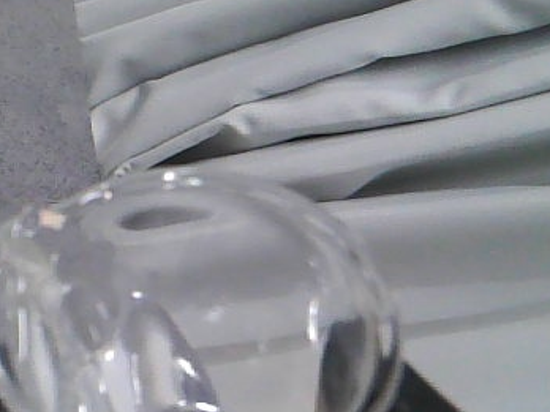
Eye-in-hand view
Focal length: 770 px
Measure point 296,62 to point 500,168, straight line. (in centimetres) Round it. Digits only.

18

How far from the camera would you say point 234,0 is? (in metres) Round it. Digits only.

0.64

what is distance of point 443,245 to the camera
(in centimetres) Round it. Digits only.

63

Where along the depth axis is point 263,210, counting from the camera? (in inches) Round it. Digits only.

5

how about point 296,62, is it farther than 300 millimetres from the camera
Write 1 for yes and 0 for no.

1

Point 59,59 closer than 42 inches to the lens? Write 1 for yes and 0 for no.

1

